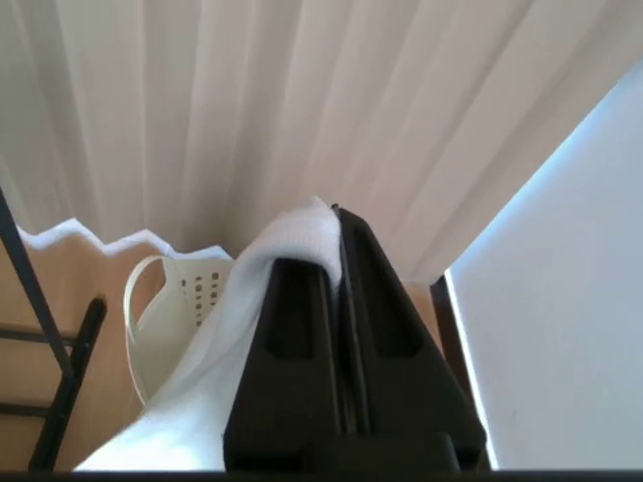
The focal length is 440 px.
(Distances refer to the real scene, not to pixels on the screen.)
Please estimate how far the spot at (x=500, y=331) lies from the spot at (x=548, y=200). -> 325 millimetres
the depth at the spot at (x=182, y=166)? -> 1016 millimetres
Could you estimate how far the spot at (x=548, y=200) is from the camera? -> 972 millimetres
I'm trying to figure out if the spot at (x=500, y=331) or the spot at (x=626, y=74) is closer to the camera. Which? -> the spot at (x=626, y=74)
